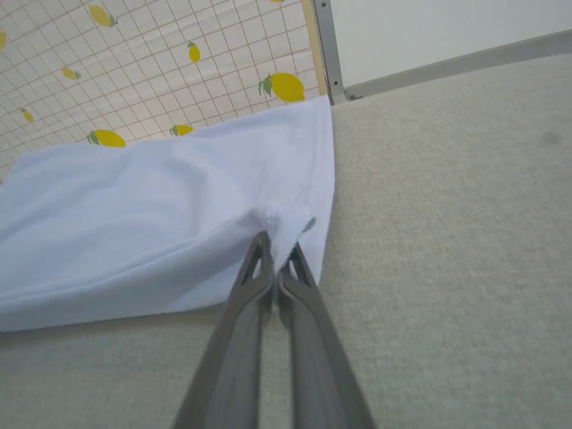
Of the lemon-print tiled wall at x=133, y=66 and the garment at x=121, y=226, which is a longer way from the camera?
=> The lemon-print tiled wall.
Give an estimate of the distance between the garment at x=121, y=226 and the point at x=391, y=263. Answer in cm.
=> About 21.9 cm.
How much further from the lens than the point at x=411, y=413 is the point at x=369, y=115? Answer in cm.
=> By about 17.5 cm.
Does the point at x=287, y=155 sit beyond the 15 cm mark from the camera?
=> yes
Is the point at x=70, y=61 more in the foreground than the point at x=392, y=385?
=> no
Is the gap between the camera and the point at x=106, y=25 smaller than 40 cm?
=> no
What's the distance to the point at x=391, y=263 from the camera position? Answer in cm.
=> 17.3 cm from the camera.
